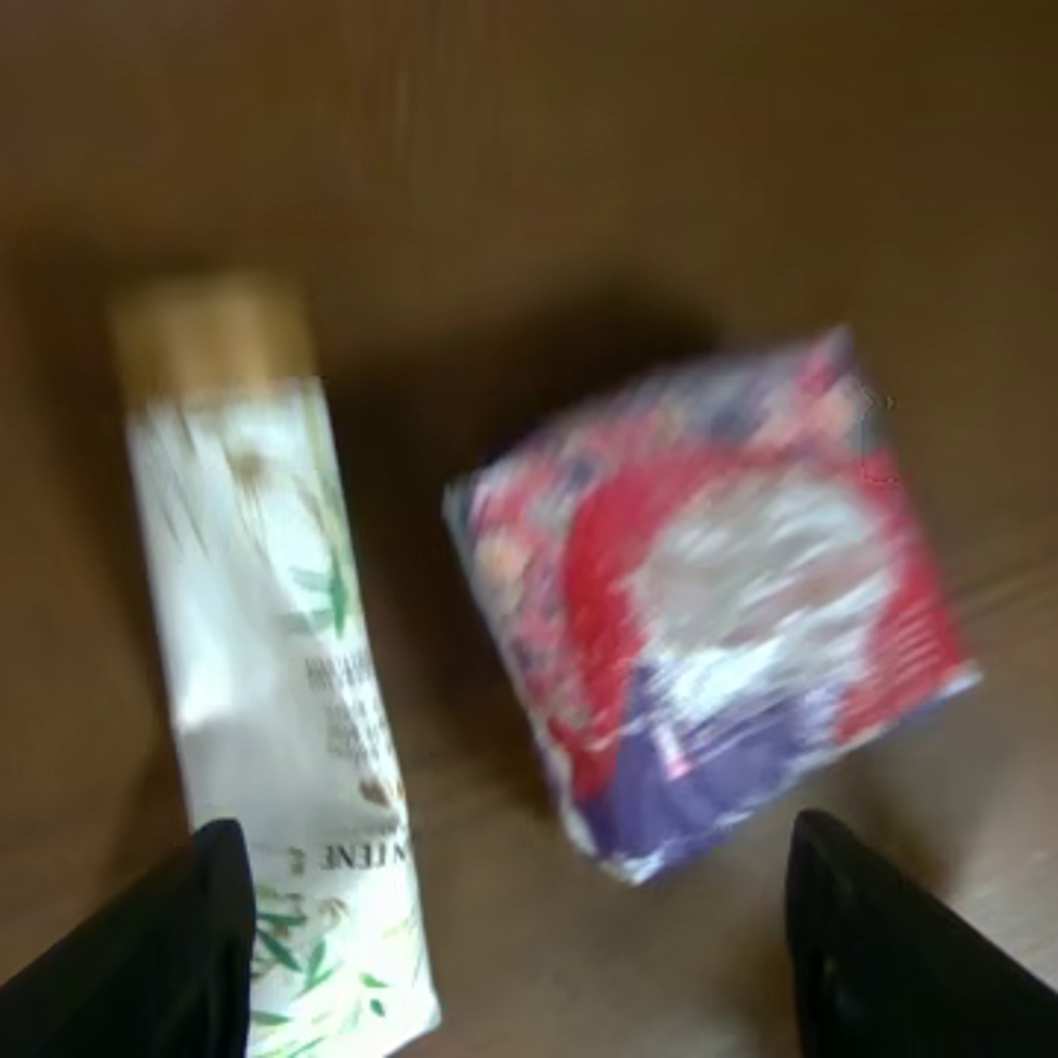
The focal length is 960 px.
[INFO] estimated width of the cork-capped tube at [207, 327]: 2.8 cm
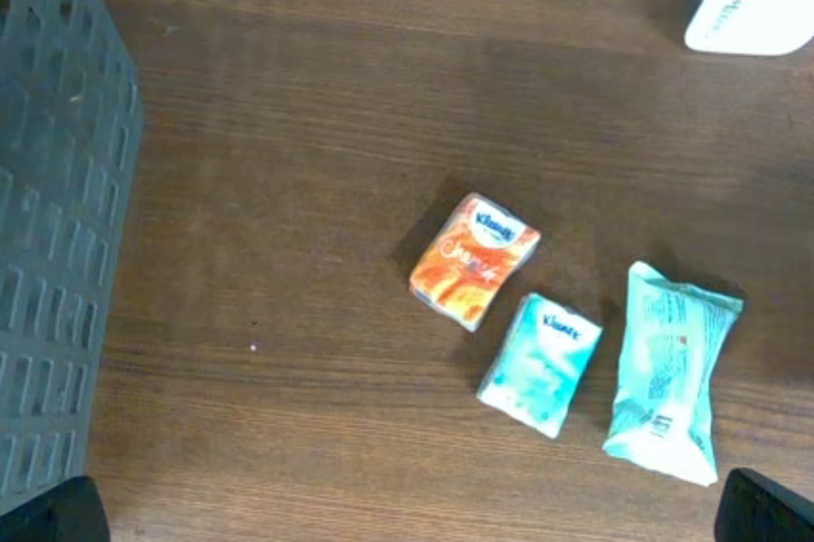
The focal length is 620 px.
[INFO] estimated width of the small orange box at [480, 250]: 5.0 cm
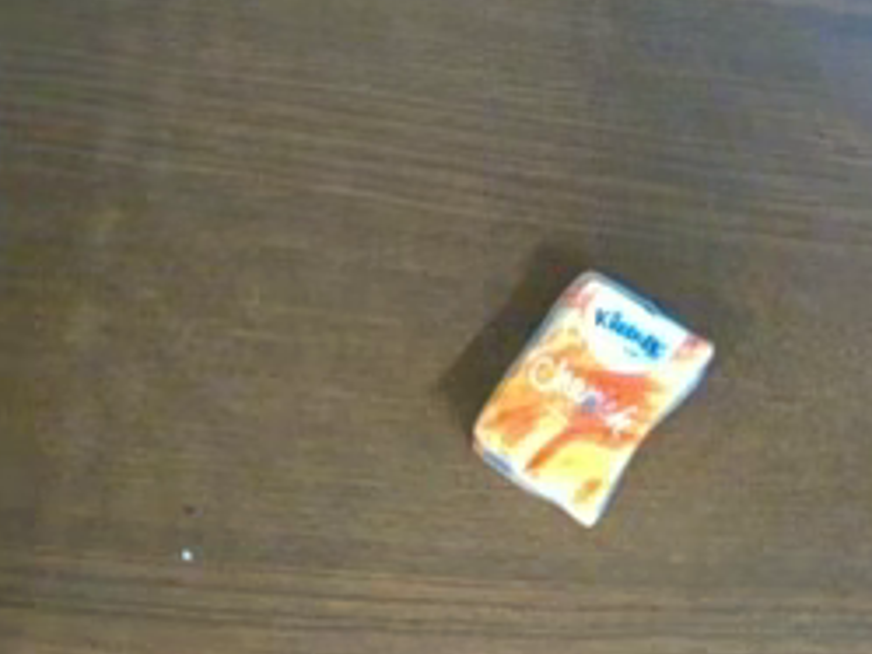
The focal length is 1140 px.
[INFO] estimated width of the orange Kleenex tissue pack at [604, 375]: 5.3 cm
